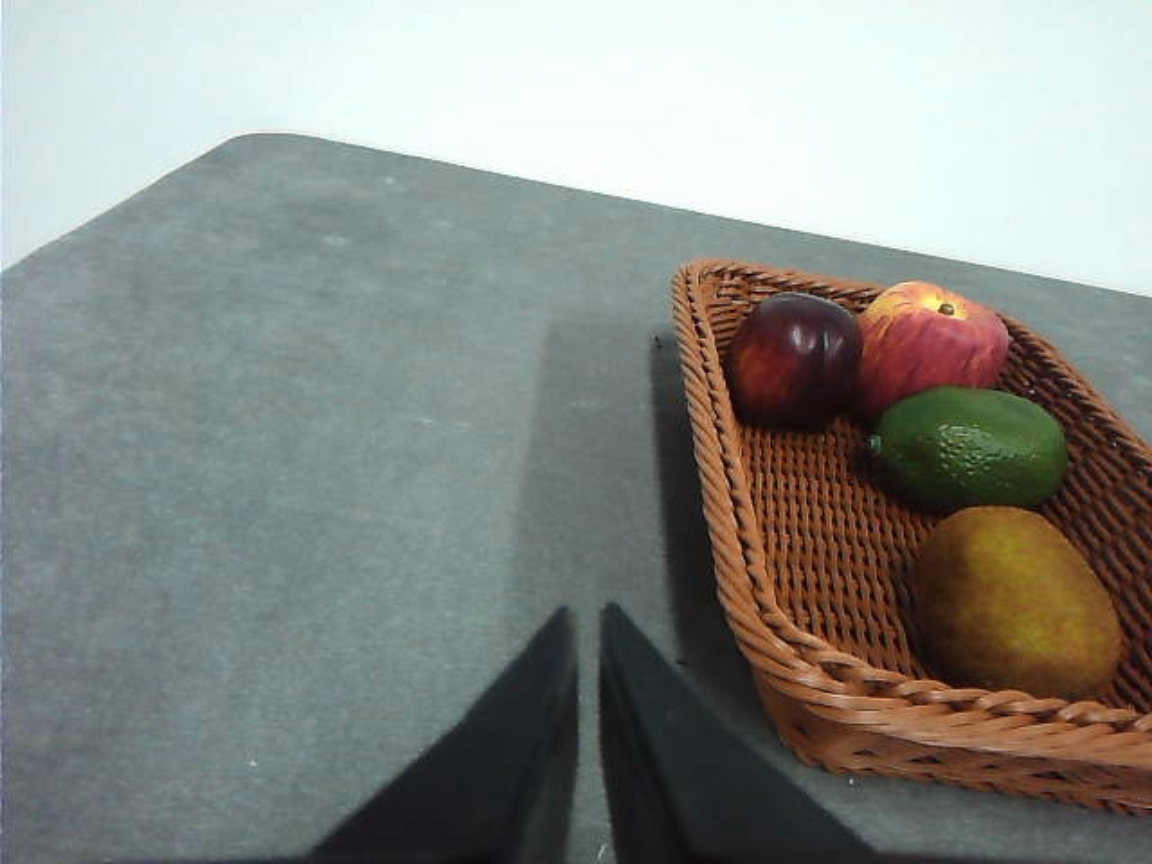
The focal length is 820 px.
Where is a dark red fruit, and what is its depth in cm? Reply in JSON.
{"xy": [792, 359], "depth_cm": 36.6}
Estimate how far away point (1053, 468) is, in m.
0.336
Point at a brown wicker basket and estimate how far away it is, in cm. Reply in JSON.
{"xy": [814, 661], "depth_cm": 20.3}
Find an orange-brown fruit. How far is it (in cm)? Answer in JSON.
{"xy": [1016, 603], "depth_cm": 25.2}
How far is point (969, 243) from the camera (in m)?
0.728
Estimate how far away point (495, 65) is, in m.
0.641
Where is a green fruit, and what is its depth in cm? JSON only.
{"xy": [967, 447], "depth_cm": 33.3}
